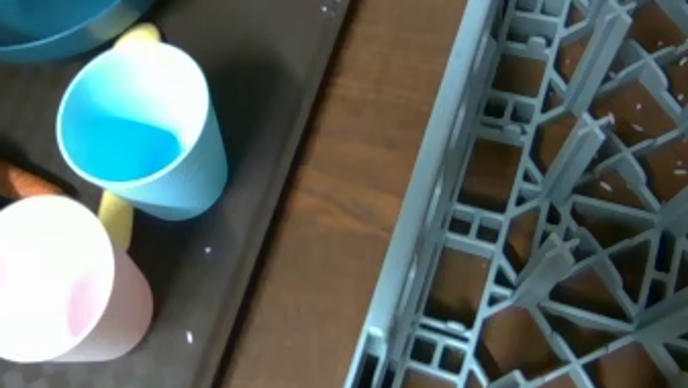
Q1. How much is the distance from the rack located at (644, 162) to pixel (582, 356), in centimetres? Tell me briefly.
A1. The distance from the rack located at (644, 162) to pixel (582, 356) is 10.7 cm.

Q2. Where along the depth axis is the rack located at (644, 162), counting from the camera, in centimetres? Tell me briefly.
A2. In this image, the depth of the rack located at (644, 162) is roughly 36.1 cm.

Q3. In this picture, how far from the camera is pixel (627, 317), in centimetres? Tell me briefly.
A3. Measured from the camera, pixel (627, 317) is 33.1 cm away.

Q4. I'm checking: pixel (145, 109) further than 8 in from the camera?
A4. Yep.

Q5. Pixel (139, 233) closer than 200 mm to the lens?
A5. Nope.

